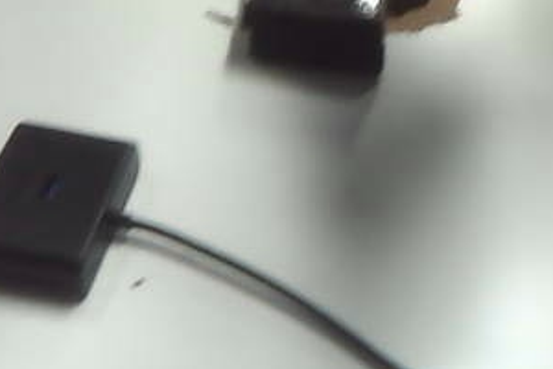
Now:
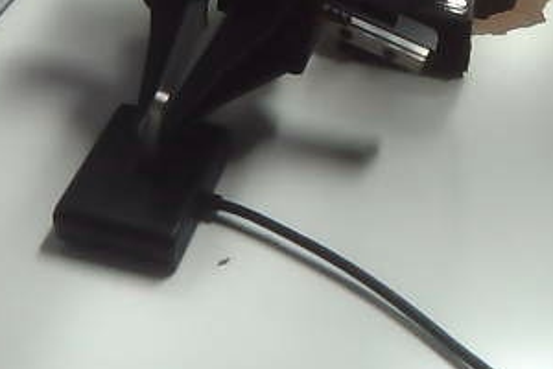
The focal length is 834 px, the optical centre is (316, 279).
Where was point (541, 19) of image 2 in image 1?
[454, 15]
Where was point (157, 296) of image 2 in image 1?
[69, 323]
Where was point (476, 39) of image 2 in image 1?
[389, 39]
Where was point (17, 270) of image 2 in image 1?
out of view
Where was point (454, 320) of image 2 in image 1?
[378, 331]
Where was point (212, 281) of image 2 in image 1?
[127, 304]
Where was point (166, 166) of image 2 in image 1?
[71, 188]
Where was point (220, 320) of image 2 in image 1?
[136, 346]
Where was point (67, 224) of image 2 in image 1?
out of view
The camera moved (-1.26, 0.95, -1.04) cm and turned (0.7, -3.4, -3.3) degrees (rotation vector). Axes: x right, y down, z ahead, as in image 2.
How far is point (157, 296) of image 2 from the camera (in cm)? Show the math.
Same point in image 1: (69, 323)
Lens distortion: small
Corrected for the turn = (69, 323) rotated by (-0.7, 3.4, 3.3) degrees = (119, 320)
Disparity in x = 119 − 157 = -38 px
Pixels from centre = 119 − 316 = -197 px
Depth = (focal length × move right − pixels from centre × move ahead) / disparity = (834 × (-1.26) − (-197) × (-1.04)) / (-38) = (-1050.84 − 204.88) / (-38) = -1255.72 / (-38) = 33.0 cm
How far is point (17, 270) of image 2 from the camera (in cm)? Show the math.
Same point in image 1: out of view, so can't triangulate
Depth ≈ 34.2 cm
